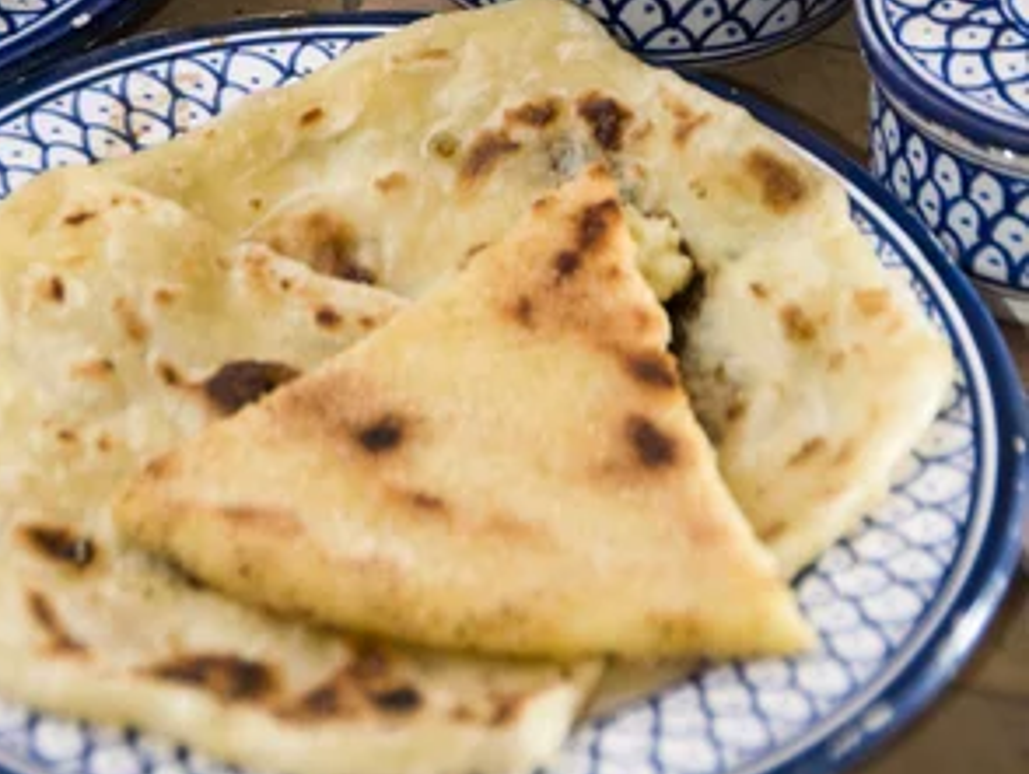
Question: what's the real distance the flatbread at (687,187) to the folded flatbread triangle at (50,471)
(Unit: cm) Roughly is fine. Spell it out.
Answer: twelve centimetres

